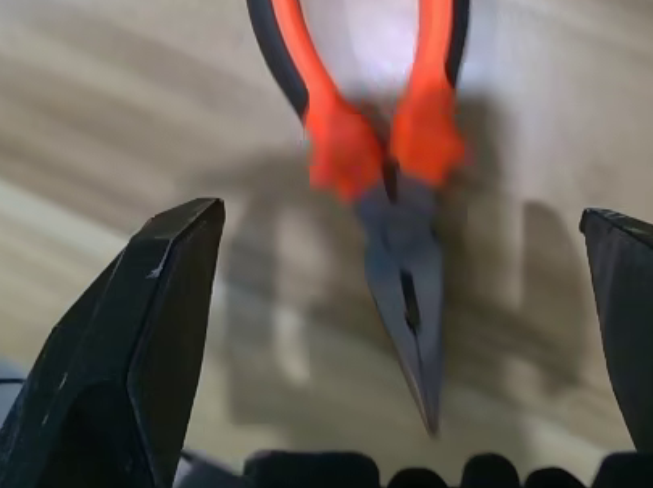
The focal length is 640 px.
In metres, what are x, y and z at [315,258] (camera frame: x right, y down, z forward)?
(-0.003, 0.004, 0.184)

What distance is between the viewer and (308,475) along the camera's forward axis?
2.46 inches

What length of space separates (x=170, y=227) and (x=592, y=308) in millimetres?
124

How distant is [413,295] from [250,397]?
0.192 feet

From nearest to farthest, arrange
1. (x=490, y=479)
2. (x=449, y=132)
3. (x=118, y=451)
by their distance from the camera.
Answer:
1. (x=490, y=479)
2. (x=118, y=451)
3. (x=449, y=132)

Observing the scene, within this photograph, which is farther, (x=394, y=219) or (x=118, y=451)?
(x=394, y=219)

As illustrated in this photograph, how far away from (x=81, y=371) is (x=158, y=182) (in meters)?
0.11

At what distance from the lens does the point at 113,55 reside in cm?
18.1

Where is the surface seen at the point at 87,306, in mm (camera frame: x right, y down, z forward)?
(-34, 9, 92)

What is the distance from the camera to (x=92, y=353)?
0.08 metres

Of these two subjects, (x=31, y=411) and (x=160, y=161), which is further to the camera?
(x=160, y=161)

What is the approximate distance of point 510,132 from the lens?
6.76 inches

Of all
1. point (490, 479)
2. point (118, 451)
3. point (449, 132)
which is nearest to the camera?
point (490, 479)

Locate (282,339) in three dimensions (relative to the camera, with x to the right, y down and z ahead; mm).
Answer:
(-13, 27, 189)

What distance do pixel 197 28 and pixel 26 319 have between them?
10.1 cm

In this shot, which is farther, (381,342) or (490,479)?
(381,342)

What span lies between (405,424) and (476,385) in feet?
0.08

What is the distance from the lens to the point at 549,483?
0.06 m

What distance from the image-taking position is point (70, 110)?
0.18 metres

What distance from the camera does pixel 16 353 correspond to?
198mm

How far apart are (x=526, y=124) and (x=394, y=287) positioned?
5.8 centimetres

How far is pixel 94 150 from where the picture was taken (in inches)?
7.32

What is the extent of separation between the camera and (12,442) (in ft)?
0.24
